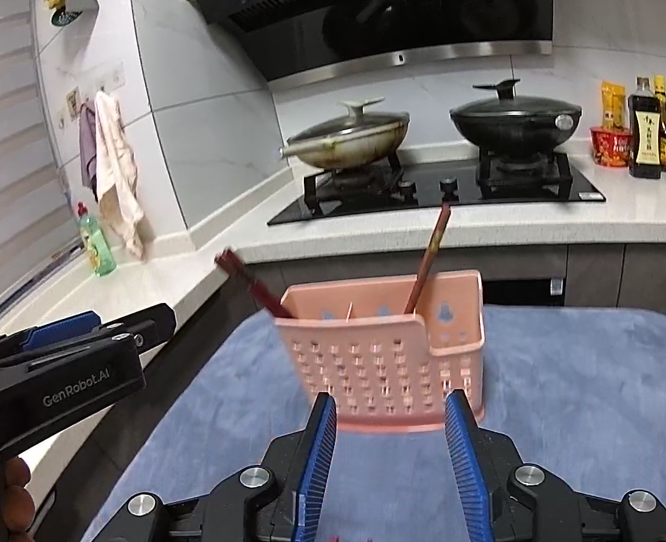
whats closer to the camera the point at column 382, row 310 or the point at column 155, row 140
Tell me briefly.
The point at column 382, row 310, I think.
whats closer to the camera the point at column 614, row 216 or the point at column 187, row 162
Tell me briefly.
The point at column 614, row 216, I think.
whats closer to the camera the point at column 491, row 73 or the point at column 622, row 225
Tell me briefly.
The point at column 622, row 225, I think.
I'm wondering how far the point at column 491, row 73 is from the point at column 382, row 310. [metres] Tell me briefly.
Somewhere around 0.98 meters.
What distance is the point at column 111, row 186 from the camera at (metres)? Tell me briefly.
Approximately 0.82 meters.
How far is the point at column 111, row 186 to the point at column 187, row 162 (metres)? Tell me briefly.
Straight line: 0.20 meters.
